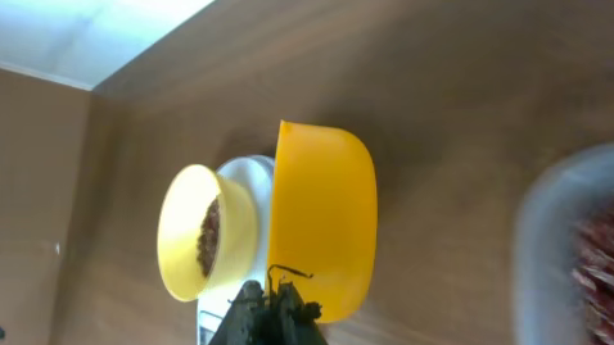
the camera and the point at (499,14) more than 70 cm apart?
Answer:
No.
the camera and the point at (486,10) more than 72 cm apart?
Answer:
No.
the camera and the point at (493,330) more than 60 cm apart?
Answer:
No.
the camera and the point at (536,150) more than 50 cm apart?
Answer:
No.
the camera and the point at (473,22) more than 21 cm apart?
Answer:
Yes.
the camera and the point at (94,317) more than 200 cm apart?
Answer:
No.
